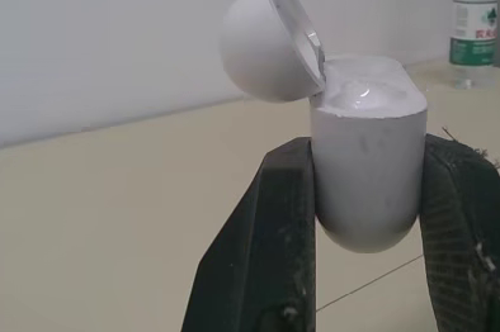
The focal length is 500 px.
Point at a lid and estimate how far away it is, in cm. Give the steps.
Pixel: (272, 55)
Opposite edges: (225, 69), (312, 26)
Apparent size = √((312 - 225)² + (69 - 26)²) = 97 px
Real size ≈ 1.7 cm
Depth = focal length · real size / apparent size = 500 · 1.7 / 97 = 8.8 cm
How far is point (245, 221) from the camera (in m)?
0.072
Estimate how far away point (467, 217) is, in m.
0.069
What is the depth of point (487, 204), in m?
0.071
